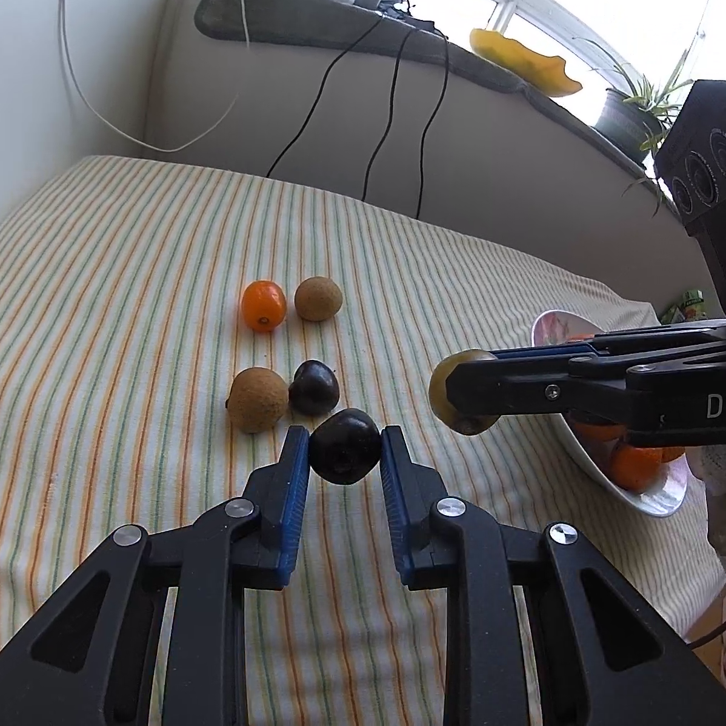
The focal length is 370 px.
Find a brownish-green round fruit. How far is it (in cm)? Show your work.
Position in the image: (256, 404)
Edges: (246, 433), (268, 370)
Size in the image = sqrt((268 - 246)^2 + (433 - 370)^2) = 67 px
Physical size ≈ 2.7 cm
Depth = focal length * physical size / size in the image = 370 * 2.7 / 67 = 14.9 cm
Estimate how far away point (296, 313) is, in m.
0.210
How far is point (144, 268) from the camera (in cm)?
19.3
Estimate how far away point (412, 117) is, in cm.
40.2
